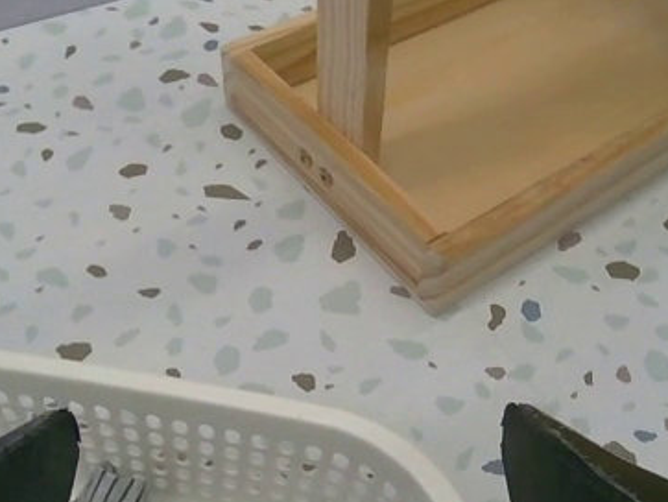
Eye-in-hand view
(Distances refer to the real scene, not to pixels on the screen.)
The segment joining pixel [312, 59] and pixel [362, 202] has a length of 161 mm.
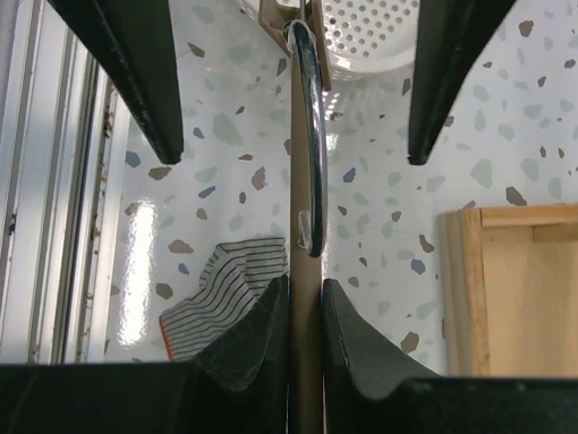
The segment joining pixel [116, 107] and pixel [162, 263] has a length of 141 mm.
